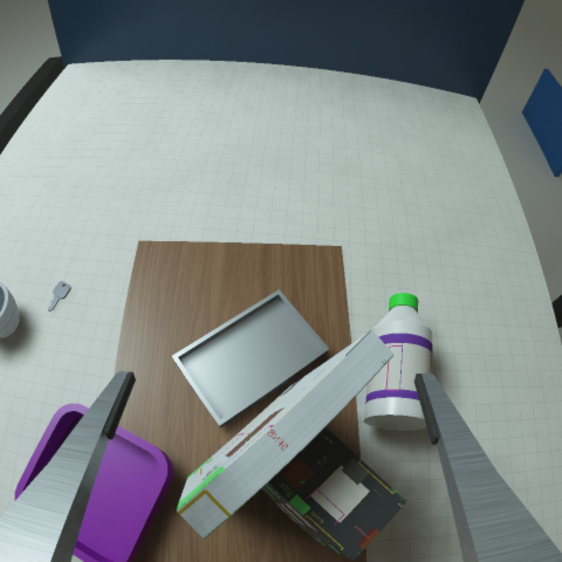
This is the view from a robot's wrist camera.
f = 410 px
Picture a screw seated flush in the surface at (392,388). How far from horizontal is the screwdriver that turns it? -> approx. 61°
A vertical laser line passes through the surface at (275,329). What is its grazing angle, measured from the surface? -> approx. 90°
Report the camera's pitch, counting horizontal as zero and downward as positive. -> approx. 59°
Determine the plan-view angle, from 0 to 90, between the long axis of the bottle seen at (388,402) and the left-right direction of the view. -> approx. 80°
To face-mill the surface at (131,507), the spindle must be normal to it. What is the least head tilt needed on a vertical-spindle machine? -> approx. 0°
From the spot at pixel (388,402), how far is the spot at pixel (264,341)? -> approx. 13.6 cm
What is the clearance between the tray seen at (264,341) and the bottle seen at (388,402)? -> approx. 3.9 cm
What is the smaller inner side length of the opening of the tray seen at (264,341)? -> approx. 7.2 cm
